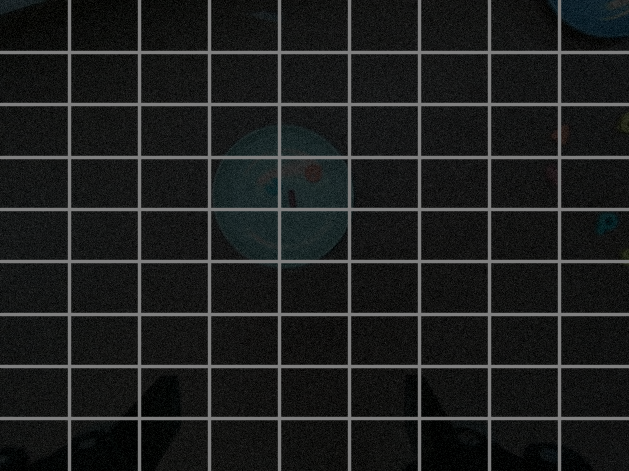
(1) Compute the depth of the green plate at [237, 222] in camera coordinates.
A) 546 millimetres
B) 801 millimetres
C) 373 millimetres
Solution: A) 546 millimetres
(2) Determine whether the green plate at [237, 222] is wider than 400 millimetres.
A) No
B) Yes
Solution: A) No
